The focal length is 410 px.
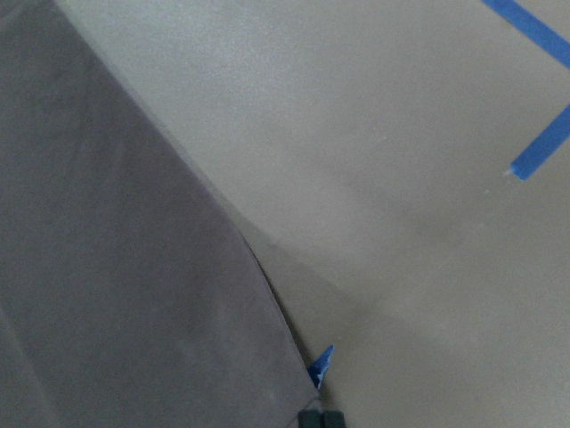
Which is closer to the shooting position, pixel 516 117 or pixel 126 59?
pixel 516 117

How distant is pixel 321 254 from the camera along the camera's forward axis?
201 mm

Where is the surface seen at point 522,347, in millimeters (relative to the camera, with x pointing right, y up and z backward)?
(105, -60, -183)

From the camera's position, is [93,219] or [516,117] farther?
[93,219]

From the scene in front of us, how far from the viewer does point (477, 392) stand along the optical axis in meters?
0.183

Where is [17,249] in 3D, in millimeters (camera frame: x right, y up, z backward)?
(-145, -20, -222)

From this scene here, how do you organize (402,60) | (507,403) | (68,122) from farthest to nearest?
(68,122), (402,60), (507,403)

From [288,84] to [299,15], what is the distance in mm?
38

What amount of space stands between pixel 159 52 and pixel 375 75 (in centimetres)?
11.8

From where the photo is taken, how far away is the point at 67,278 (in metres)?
0.216

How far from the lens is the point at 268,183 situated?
209mm

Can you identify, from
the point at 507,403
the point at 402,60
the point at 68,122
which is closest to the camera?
the point at 507,403

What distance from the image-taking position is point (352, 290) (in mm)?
196

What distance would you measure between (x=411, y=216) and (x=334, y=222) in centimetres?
3.6

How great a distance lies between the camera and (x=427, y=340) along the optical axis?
18.9 centimetres

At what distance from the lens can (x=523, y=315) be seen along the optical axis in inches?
7.25

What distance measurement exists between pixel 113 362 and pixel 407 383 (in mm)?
143

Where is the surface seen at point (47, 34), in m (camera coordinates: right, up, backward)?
(-0.138, 0.103, -0.237)

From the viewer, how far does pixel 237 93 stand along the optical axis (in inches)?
8.58

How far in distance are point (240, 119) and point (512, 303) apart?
15.8 centimetres

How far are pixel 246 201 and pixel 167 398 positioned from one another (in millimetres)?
103

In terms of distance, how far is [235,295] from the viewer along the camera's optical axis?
20.3 centimetres

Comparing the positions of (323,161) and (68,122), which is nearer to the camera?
(323,161)
